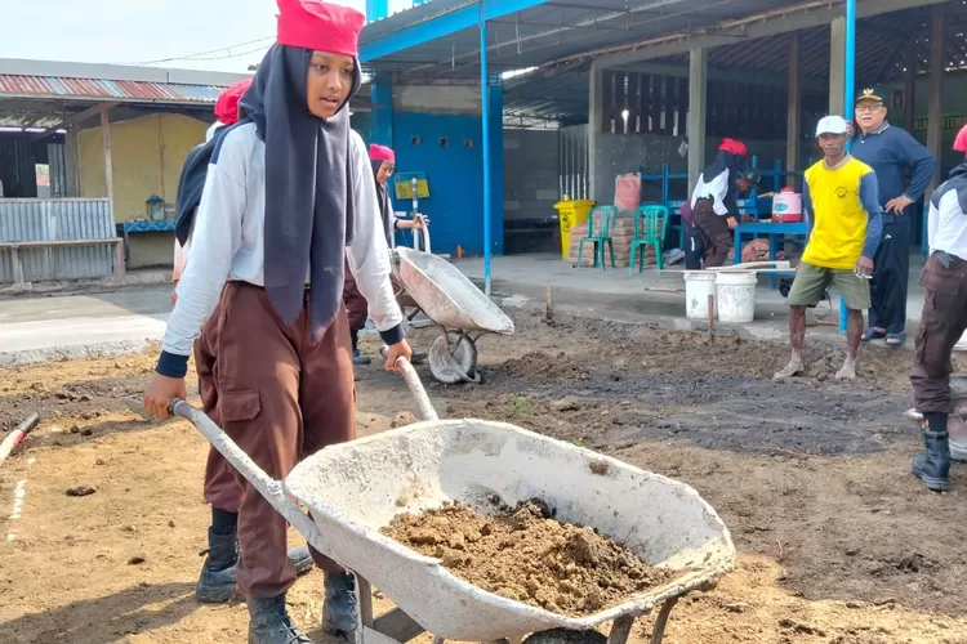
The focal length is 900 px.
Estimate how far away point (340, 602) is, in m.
2.867
